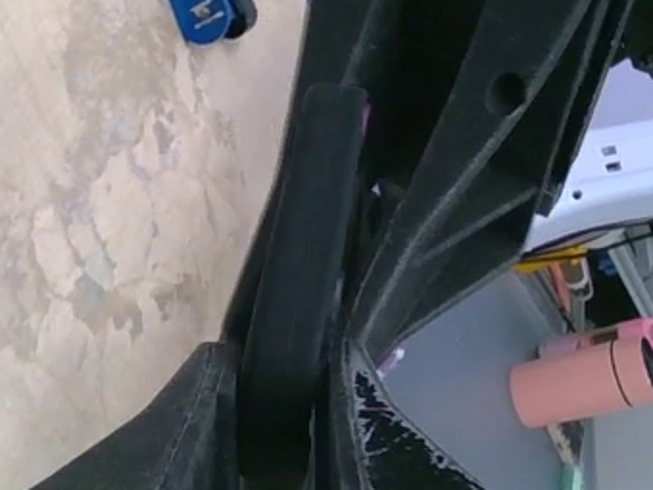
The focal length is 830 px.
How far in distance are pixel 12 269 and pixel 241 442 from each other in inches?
11.46

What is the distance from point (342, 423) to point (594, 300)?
1.260m

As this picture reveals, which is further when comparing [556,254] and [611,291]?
[611,291]

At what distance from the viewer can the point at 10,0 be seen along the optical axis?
418 mm

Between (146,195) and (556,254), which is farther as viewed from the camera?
(556,254)

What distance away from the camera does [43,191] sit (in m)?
0.401

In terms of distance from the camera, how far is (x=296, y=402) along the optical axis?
4.72 inches

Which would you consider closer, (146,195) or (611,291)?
(146,195)

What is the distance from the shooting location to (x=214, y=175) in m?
0.525

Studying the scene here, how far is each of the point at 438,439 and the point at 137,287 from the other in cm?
31.8

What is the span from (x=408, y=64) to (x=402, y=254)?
0.186 ft

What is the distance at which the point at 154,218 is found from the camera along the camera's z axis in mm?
465

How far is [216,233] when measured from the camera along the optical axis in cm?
51.1

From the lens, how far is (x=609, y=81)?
749mm

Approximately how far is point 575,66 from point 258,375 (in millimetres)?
112

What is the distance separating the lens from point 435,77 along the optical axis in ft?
0.692

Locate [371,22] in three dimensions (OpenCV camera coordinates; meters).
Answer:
(0.010, -0.052, 0.190)

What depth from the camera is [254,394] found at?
0.394ft

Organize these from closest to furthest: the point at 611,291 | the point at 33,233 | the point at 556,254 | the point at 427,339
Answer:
the point at 33,233
the point at 427,339
the point at 556,254
the point at 611,291

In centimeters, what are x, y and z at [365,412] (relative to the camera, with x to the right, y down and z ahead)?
(0.5, 2.1, 10.6)

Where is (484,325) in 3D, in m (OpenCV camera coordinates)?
(0.156, 0.079, 0.818)

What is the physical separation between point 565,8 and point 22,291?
28.6 cm

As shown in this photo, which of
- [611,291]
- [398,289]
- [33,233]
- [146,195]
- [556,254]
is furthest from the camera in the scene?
[611,291]
